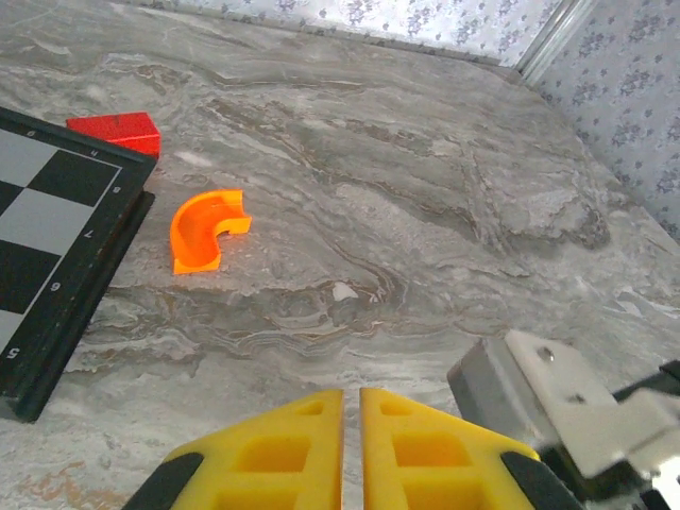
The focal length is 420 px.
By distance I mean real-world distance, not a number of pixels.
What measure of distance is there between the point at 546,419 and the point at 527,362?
0.018 m

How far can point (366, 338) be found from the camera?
32.8cm

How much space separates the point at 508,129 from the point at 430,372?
0.469 metres

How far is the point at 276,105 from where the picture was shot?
1.523 feet

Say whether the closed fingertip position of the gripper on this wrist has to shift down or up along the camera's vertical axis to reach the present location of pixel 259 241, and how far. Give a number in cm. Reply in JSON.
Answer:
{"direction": "up", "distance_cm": 4.7}

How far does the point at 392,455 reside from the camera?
2.51 inches

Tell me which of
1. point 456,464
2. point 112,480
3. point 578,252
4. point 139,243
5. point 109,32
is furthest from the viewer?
point 578,252

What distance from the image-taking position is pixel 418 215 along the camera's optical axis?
1.448 feet

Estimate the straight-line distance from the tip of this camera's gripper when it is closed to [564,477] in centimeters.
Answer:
6.9

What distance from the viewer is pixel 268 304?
0.314 metres

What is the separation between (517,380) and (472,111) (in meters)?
0.589

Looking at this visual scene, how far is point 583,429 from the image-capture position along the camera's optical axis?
0.386ft

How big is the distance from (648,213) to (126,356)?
74.9cm

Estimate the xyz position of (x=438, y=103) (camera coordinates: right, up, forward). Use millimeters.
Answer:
(137, 223, 610)

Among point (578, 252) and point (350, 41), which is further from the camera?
point (350, 41)

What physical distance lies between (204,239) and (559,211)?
464 mm

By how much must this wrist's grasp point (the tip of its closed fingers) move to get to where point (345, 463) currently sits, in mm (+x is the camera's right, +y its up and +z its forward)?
(-1, -99, 174)

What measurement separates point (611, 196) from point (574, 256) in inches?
8.42

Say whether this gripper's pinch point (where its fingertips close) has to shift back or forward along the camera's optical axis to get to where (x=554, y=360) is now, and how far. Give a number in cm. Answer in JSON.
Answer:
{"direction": "forward", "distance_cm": 4.8}

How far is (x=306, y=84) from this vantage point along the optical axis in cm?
51.2

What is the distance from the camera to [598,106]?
0.780 metres

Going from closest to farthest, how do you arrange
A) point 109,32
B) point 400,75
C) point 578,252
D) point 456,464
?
point 456,464
point 109,32
point 578,252
point 400,75

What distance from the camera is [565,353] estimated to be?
0.150 meters

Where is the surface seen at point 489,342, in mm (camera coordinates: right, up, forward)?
(50, -30, 143)

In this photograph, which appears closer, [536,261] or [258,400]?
[258,400]

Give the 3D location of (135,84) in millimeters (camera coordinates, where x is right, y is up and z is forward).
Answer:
(-205, 167, 403)

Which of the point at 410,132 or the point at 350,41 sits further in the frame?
the point at 350,41
